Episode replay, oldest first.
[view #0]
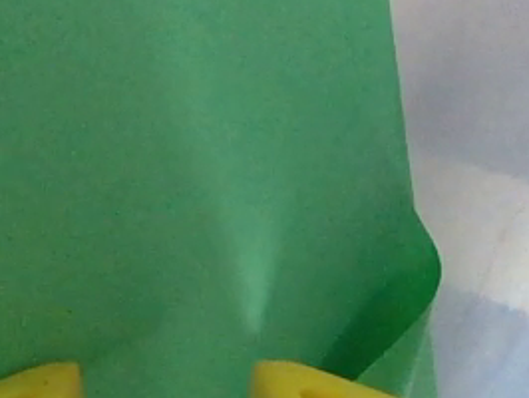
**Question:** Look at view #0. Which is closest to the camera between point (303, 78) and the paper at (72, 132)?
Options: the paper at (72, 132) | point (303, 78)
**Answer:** the paper at (72, 132)

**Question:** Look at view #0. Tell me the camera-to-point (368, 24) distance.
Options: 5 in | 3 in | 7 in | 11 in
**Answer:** 5 in

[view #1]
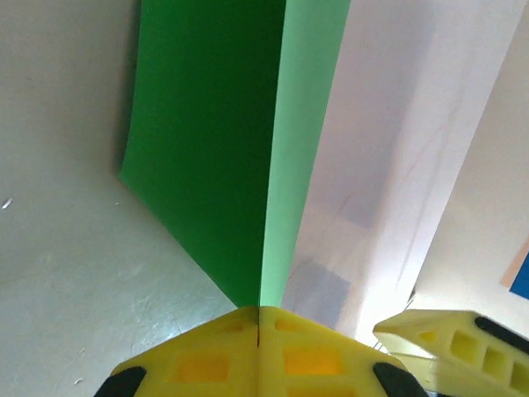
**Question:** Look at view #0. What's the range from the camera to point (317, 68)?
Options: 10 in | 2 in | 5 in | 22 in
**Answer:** 5 in

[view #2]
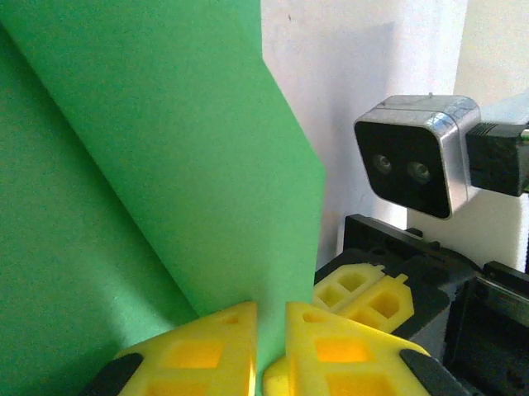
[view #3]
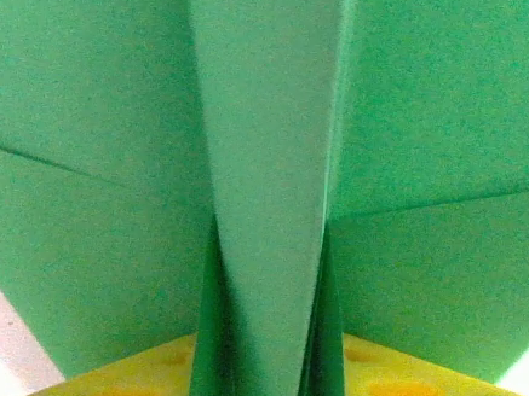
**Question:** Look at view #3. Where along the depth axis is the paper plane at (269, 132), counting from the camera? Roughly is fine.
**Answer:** 3 in.

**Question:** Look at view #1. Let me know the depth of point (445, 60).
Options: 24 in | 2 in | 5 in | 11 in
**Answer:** 11 in

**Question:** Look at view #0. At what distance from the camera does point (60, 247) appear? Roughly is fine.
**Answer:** 3 in.

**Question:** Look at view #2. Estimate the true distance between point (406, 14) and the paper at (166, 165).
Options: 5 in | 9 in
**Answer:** 9 in

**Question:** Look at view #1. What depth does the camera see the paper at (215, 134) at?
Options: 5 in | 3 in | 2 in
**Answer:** 3 in

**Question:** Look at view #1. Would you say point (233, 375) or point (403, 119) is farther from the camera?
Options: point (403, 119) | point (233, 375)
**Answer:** point (403, 119)

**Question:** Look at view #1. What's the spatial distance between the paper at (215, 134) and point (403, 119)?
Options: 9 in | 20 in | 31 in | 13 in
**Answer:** 9 in

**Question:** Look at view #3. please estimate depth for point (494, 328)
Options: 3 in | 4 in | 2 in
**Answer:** 4 in

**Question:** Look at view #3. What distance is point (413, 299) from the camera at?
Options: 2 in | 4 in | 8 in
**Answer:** 4 in

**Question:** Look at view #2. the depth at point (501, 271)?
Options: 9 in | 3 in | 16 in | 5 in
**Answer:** 5 in

